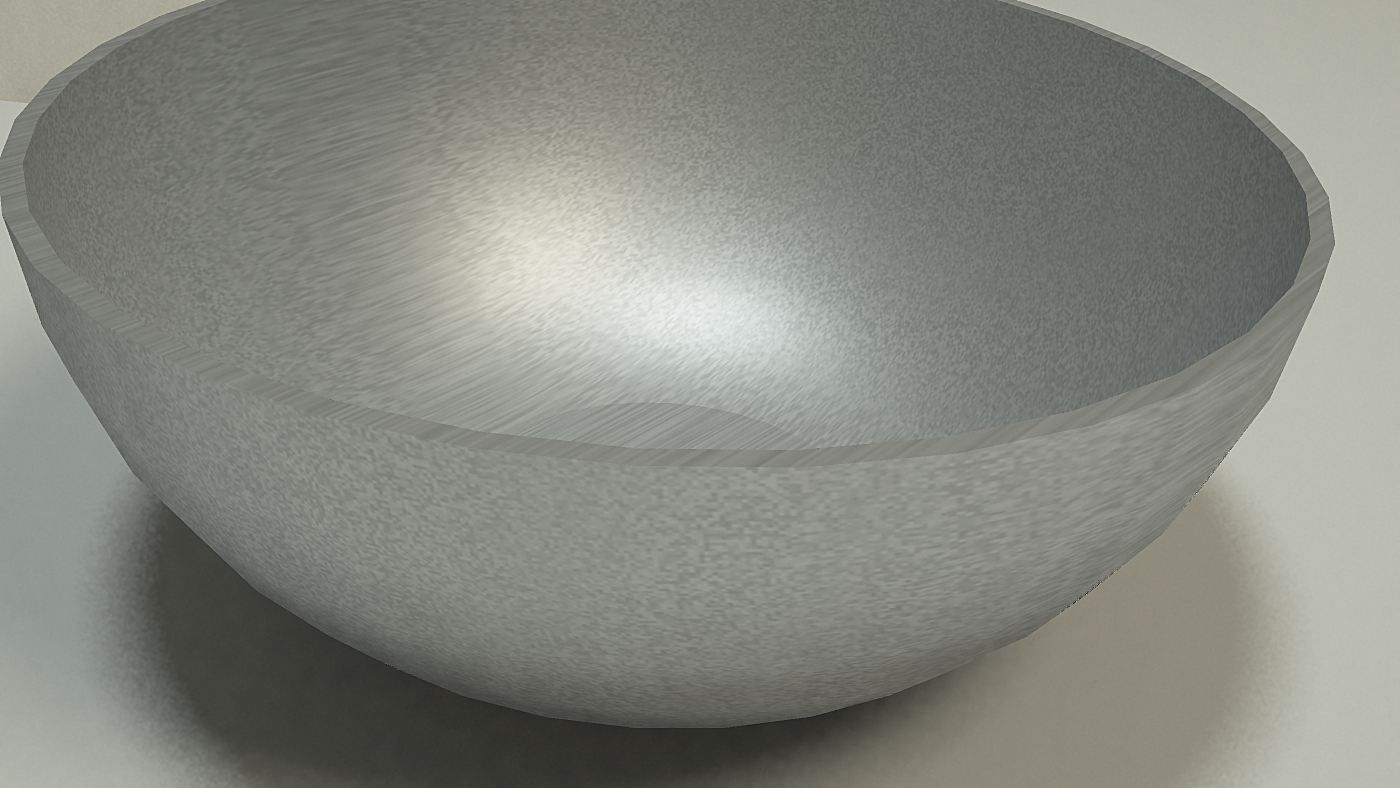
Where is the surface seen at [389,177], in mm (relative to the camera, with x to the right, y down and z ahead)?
(-58, -41, 287)

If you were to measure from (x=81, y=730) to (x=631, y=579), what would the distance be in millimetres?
105

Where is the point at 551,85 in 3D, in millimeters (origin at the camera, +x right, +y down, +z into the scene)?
(-29, -61, 301)

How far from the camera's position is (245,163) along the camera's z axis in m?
0.26

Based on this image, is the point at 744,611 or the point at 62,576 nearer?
the point at 744,611

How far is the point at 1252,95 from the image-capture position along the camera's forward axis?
468 mm

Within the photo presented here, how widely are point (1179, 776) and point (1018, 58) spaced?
0.432 ft

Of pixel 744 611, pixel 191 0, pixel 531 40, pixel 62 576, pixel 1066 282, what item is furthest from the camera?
pixel 191 0

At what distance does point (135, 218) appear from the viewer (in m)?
0.24

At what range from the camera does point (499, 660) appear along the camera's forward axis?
170mm

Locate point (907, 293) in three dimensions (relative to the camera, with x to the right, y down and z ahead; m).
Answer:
(0.040, -0.019, 0.291)

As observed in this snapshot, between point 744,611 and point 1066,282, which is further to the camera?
point 1066,282

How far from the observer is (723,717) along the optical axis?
7.29 inches

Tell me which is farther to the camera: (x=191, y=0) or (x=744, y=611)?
(x=191, y=0)

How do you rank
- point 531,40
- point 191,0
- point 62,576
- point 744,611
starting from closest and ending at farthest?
point 744,611 → point 62,576 → point 531,40 → point 191,0

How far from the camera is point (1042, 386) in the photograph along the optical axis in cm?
26.3

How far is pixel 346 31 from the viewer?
0.28 metres

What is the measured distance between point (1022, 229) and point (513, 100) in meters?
0.10

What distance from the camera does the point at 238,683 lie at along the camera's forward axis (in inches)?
8.82

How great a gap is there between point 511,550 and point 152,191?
0.12m

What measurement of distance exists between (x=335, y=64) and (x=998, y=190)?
12.4 cm

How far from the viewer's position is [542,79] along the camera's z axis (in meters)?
0.30
